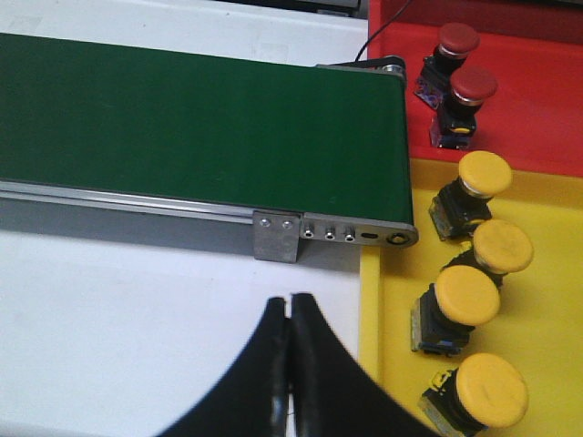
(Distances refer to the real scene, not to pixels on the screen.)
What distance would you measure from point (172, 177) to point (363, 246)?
14.8cm

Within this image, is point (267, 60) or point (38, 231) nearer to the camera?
point (38, 231)

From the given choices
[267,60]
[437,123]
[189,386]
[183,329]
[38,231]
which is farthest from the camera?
[267,60]

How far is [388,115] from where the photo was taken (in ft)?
1.18

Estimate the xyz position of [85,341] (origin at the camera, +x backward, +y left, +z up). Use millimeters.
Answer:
(-319, 143, -94)

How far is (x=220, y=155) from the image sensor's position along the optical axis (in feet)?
1.07

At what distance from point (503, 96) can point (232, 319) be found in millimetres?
370

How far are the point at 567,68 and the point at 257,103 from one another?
15.11 inches

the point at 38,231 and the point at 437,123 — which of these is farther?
the point at 437,123

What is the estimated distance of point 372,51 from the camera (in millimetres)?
466

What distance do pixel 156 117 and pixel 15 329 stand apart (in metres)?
0.18

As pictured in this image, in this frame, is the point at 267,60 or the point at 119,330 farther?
the point at 267,60

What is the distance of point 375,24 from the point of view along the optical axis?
49.1cm

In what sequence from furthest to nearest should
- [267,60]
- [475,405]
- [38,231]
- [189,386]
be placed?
[267,60], [38,231], [189,386], [475,405]

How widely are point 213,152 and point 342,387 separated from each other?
0.27 metres

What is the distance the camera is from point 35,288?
33.9 centimetres

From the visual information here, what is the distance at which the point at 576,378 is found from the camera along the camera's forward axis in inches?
12.67

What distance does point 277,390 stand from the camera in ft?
0.24

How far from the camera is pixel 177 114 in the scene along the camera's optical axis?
1.135 ft

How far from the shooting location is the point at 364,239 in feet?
1.03

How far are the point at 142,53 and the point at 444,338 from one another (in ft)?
1.06

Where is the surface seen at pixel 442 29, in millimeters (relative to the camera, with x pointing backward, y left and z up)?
(-417, -142, 165)

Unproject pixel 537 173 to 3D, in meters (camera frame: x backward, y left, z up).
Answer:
(-0.386, -0.213, 0.030)
